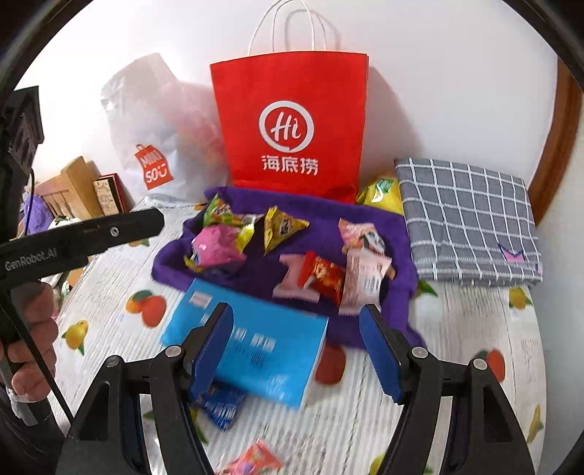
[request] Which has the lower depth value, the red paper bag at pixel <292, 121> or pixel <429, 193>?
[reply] the red paper bag at pixel <292, 121>
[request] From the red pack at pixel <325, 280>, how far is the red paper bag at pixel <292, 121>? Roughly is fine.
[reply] 223 mm
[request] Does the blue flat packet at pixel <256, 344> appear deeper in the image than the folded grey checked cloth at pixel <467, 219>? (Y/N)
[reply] N
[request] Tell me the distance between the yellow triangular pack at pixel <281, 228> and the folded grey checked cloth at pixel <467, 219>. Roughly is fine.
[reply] 319 mm
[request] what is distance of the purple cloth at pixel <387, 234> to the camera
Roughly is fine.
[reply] 323 mm
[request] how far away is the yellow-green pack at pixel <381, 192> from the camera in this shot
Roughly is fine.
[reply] 354 mm
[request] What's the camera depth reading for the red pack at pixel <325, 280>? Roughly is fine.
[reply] 258 mm
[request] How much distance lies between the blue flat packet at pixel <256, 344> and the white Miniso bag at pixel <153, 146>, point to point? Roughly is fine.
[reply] 364 mm
